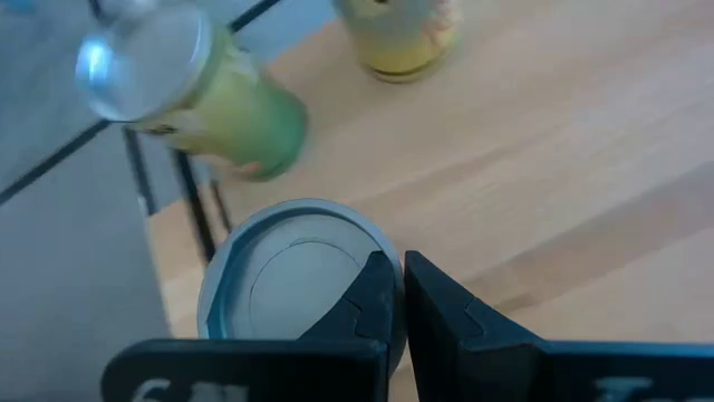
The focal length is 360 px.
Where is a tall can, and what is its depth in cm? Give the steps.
Pixel: (170, 82)
Edge pixels: (170, 144), (220, 26)
Apparent span = sqrt((220 - 170)**2 + (144 - 26)**2) = 128 px
Physical span ~ 6.2 cm
Depth = focal length * physical span / apparent span = 360 * 6.2 / 128 = 17.4 cm
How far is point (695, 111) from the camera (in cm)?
17.5
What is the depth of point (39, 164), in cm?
182.4
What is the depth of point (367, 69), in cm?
23.5
